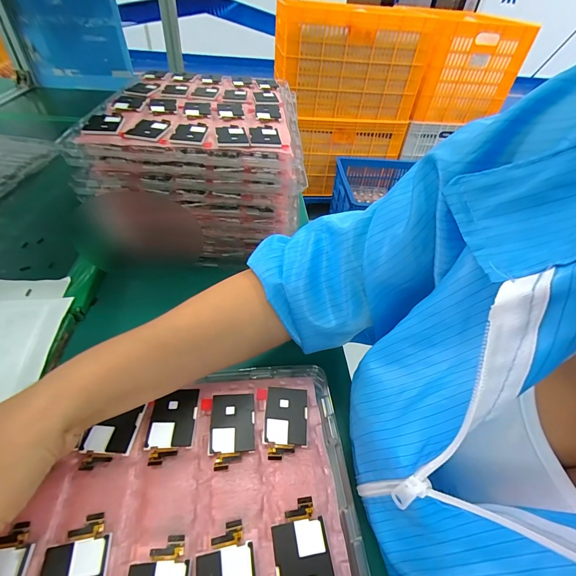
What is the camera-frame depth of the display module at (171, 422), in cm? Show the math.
Opposite edges: (170, 393), (159, 464)
Actual span parallel to the image plane ~ 5.6 cm
Span in pixels = sqrt((170 - 159)**2 + (464 - 393)**2) = 72 px
Focal length ~ 320 px
Distance = focal length * actual span / span in pixels = 320 * 5.6 / 72 = 24.9 cm
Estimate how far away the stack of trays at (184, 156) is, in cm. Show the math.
Opposite edges: (63, 155), (302, 155)
Actual span parallel to the image plane ~ 36.2 cm
Span in pixels = 302 - 63 = 239 px
Distance = focal length * actual span / span in pixels = 320 * 36.2 / 239 = 48.5 cm
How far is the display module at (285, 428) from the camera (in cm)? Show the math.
Opposite edges: (280, 387), (279, 460)
Actual span parallel to the image plane ~ 5.9 cm
Span in pixels = sqrt((280 - 279)**2 + (460 - 387)**2) = 73 px
Distance = focal length * actual span / span in pixels = 320 * 5.9 / 73 = 25.9 cm
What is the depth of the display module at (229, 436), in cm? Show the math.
Opposite edges: (225, 394), (226, 469)
Actual span parallel to the image plane ~ 5.9 cm
Span in pixels = sqrt((226 - 225)**2 + (469 - 394)**2) = 75 px
Distance = focal length * actual span / span in pixels = 320 * 5.9 / 75 = 25.2 cm
